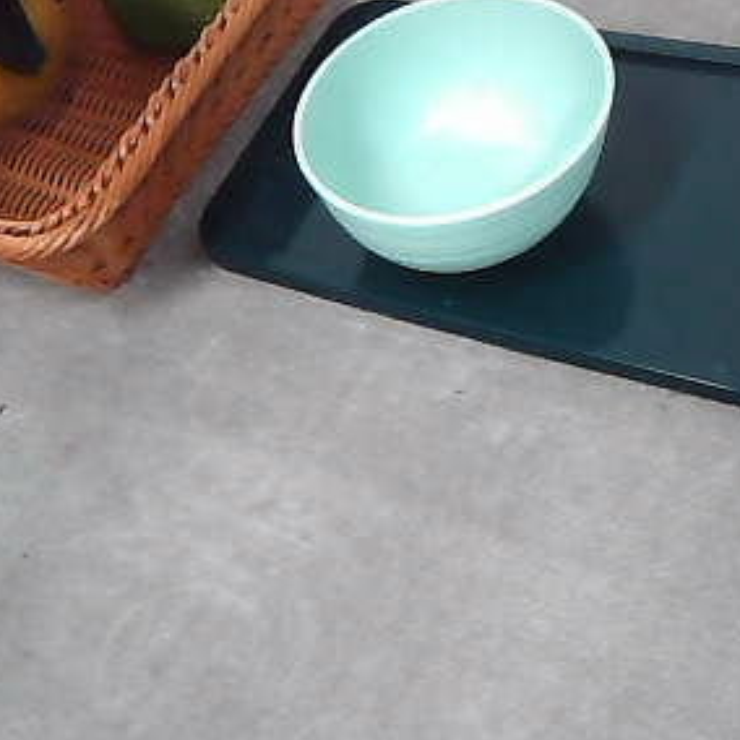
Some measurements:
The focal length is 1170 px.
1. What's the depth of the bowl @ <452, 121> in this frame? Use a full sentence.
The z-distance from the camera to the bowl @ <452, 121> is 48.9 centimetres.
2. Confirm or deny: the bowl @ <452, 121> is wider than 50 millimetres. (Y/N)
Y
